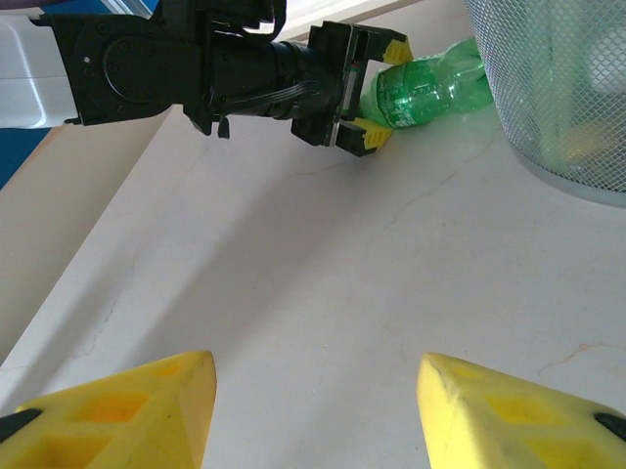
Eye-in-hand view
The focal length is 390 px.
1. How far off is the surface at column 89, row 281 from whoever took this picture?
55.9 centimetres
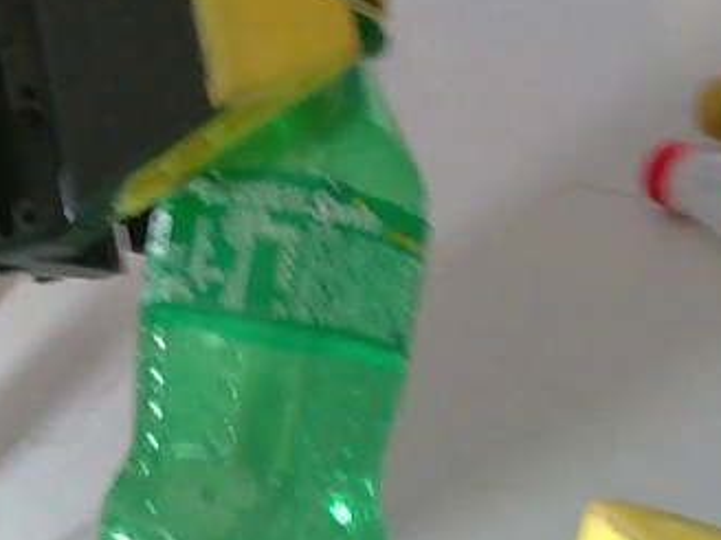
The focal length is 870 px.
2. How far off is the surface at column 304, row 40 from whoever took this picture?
17.3 centimetres
